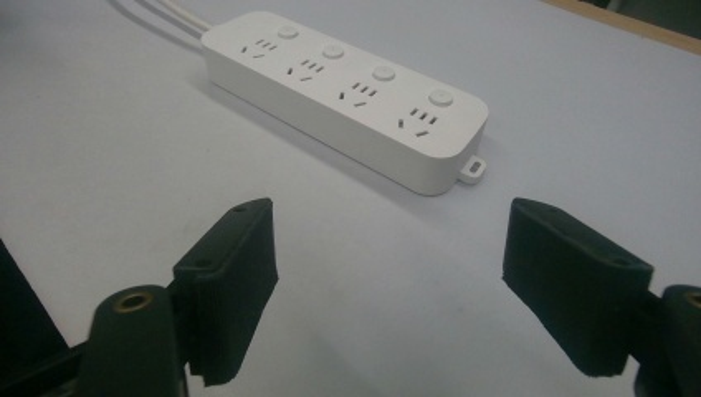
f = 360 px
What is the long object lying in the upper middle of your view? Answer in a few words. A white power strip
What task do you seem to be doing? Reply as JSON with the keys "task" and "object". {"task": "possibly reaching to pick up an object from the table with an open gripper", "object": "white power strip"}
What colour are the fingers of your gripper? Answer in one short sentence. Your gripper's fingers are a very dark, nearly black colour.
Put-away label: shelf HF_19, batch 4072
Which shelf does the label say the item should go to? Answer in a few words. Shelf HF_19
How much is the distance from pixel (433, 196) to the strip @ (348, 91)? My estimate is 82 millimeters.
